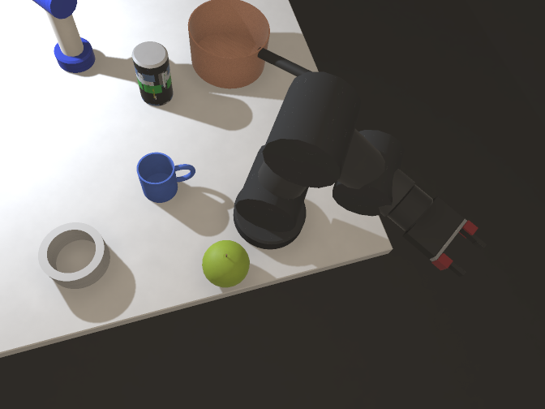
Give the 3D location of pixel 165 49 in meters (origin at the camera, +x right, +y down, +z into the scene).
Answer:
(-0.204, -0.294, 0.871)

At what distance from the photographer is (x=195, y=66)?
992 mm

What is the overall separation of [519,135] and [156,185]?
202.1 centimetres

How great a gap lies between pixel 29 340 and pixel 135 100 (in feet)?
1.638

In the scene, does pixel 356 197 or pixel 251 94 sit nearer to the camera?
pixel 356 197

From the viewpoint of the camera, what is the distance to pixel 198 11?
97.2 cm

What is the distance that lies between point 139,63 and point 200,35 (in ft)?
0.764

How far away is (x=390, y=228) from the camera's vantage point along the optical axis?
191.1 centimetres

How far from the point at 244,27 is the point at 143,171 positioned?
432mm

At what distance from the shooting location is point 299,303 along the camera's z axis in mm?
1733

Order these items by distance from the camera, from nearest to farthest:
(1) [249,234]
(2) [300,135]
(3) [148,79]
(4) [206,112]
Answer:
(2) [300,135] → (1) [249,234] → (3) [148,79] → (4) [206,112]

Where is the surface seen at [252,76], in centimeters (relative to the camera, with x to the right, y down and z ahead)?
(-4.3, -27.9, 99.4)

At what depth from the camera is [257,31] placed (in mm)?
1026

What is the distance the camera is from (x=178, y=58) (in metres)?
1.022

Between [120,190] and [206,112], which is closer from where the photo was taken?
[120,190]

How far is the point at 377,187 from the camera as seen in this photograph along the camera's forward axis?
0.728 metres

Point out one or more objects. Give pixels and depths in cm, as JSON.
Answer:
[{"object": "pot", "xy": [232, 39], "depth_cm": 105.8}, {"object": "mug", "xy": [159, 172], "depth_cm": 88.7}, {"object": "can", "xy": [152, 73], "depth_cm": 86.7}]

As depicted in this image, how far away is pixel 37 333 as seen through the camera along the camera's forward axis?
2.449 feet
